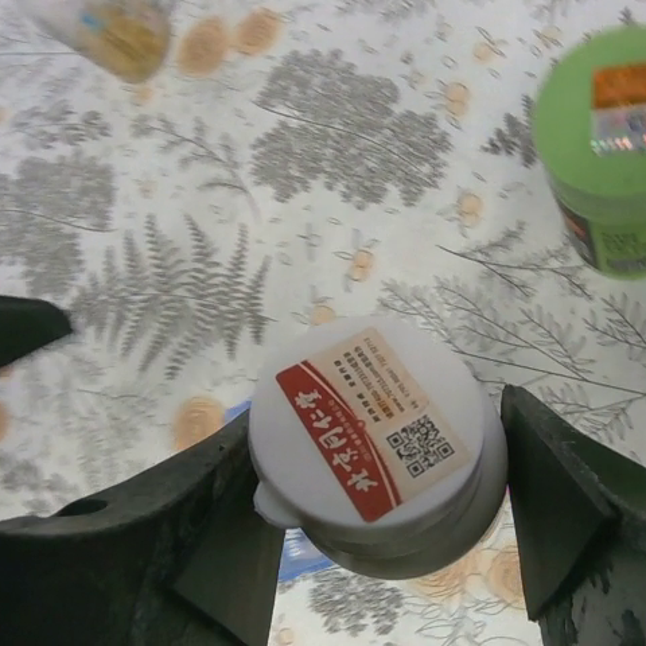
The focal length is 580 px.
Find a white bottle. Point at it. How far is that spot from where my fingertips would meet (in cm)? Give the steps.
Where the fingertips would meet: pixel (399, 401), depth ≈ 14.9 cm
White bottle: pixel (378, 450), depth ≈ 9.3 cm
Forward = object depth − fingertip depth = 9.3 − 14.9 = -5.6 cm
Right of the fingertips ≈ -0.3 cm
Down from the fingertips ≈ 0.1 cm
Distance = √(forward² + right² + down²) = √((-5.6)² + (-0.3)² + 0.1²) = 5.6 cm
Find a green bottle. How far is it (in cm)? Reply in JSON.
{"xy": [633, 94], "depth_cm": 15.5}
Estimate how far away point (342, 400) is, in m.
0.097
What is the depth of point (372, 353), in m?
0.102
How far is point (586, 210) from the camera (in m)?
0.172
